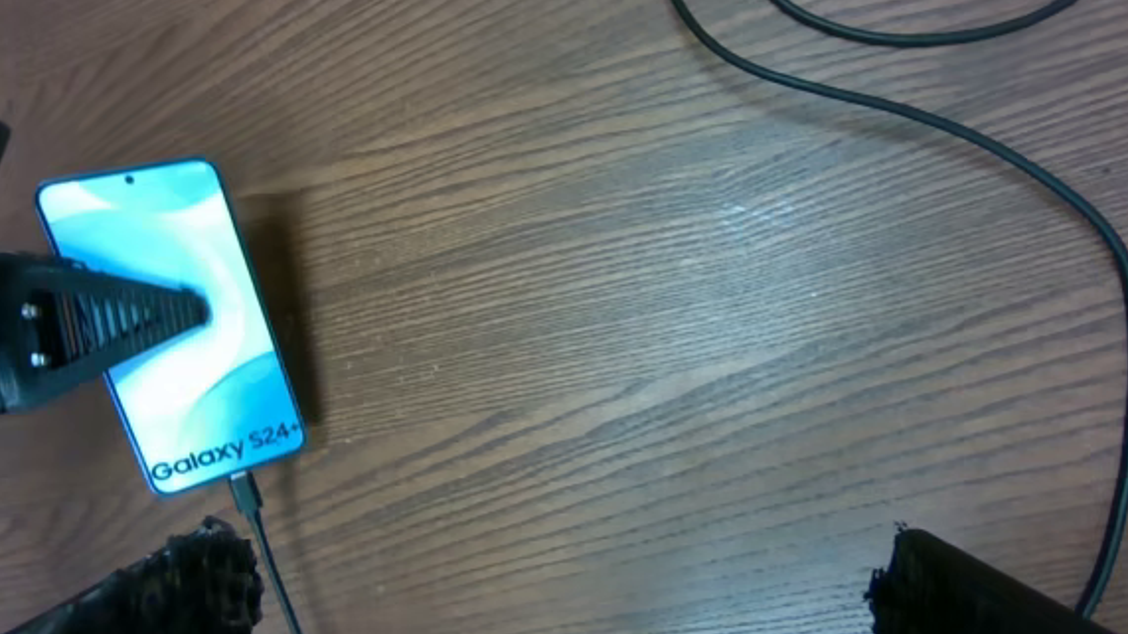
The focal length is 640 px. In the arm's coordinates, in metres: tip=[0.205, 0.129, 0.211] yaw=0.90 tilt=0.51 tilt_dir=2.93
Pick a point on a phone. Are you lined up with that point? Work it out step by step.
Phone: pixel (139, 220)
Going straight down, the gripper lands at: (693, 409)
Gap right in the picture ≈ -0.245 m
Gap up in the picture ≈ 0.087 m
Picture right, in the arm's axes = (cos(yaw), sin(yaw)) = (cos(0.90), sin(0.90)) = (0.622, 0.783)
Picture up, in the arm's axes = (-sin(yaw), cos(yaw)) = (-0.783, 0.622)
Move = gap right * picture right + gap up * picture up = -0.245 * (0.622, 0.783) + 0.087 * (-0.783, 0.622) = (-0.221, -0.138) m
Target = tip + move = (0.205, 0.129) + (-0.221, -0.138) = (-0.016, -0.009) m
Length of the move = sqrt((-0.221)^2 + (-0.138)^2) = 0.261 m
Lined up (within 0.02 m)? 0.261 >= 0.02, so no
